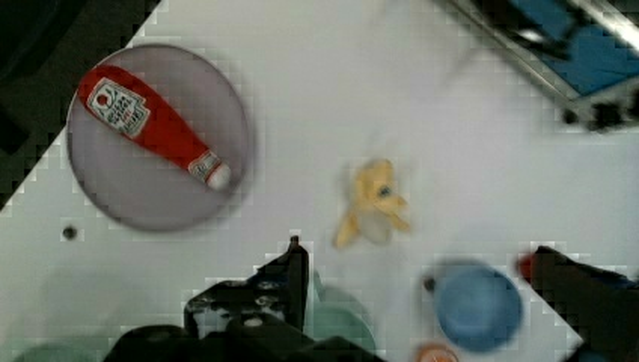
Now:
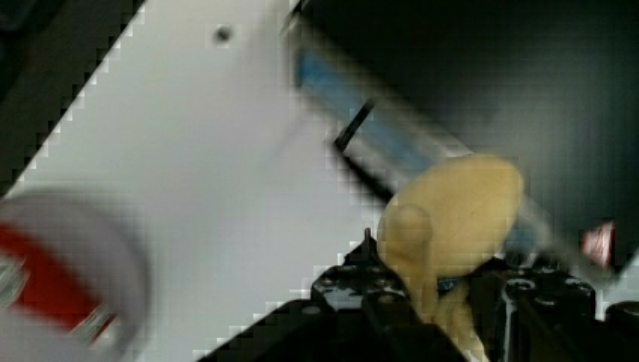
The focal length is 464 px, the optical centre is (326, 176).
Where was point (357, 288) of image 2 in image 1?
on the gripper
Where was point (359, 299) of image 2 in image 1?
on the gripper
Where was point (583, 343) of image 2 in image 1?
on the gripper
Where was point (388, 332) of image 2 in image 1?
on the gripper
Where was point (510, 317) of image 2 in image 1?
on the gripper
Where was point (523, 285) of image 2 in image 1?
on the gripper
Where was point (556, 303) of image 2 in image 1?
on the gripper
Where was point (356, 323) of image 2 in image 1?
on the gripper
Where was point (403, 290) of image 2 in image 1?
on the gripper
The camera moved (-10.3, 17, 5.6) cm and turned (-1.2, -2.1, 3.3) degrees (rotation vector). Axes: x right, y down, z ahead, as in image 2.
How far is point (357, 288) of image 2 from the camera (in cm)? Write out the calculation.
Match in image 1: it moves with the camera, so can't triangulate
Estimated depth: about 12.5 cm
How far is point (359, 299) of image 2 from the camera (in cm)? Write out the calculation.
Match in image 1: it moves with the camera, so can't triangulate
Estimated depth: about 11.5 cm
